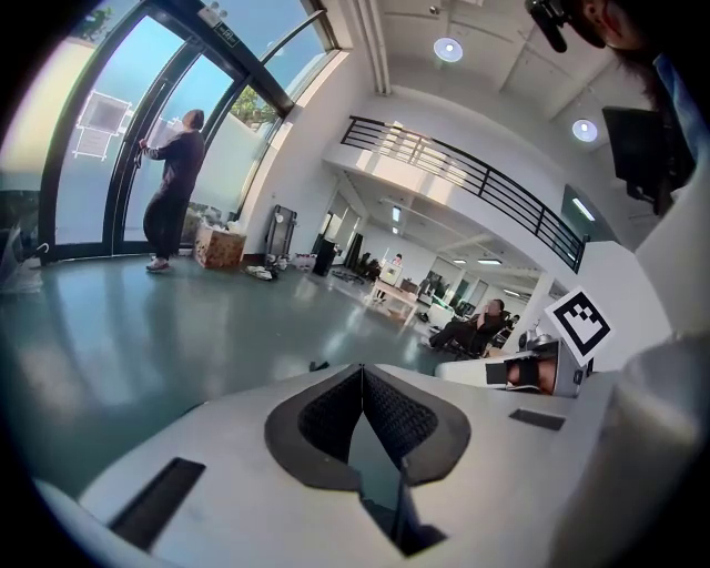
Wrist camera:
The point at (264, 328) lies at roughly 1.36 m from the camera.
The z-distance from the camera to the point at (485, 346) is 2.09 m.
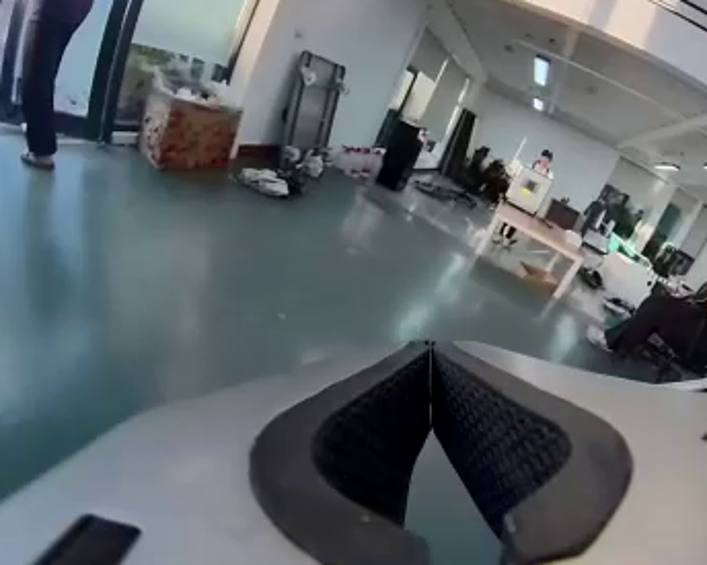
The seated person at pixel (673, 321) lies at roughly 1.53 m from the camera.
The z-distance from the camera to the point at (153, 126) is 1.84 m.
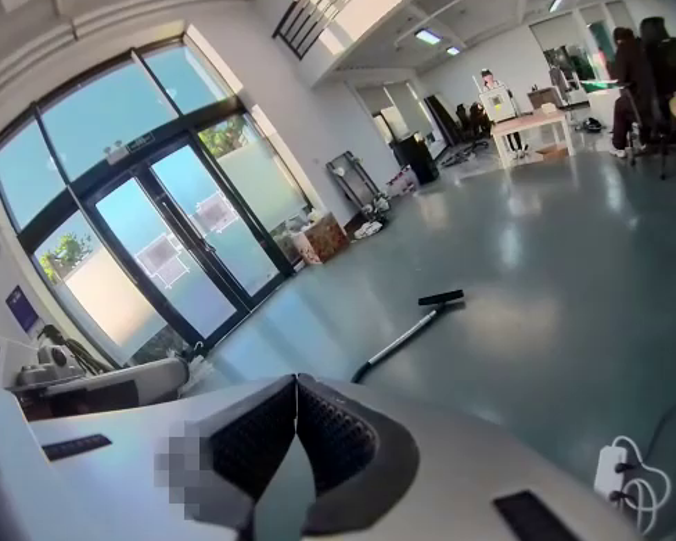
The wand at pixel (398, 339) lies at roughly 1.13 m from the camera.
The z-distance from the camera to the point at (187, 343) is 2.06 m.
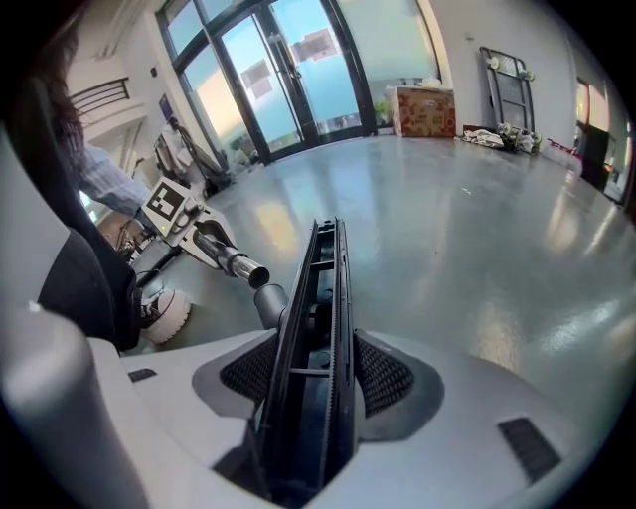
The point at (432, 170) lies at roughly 0.41 m from the camera.
The z-distance from the camera to the point at (393, 298) is 0.17 m.
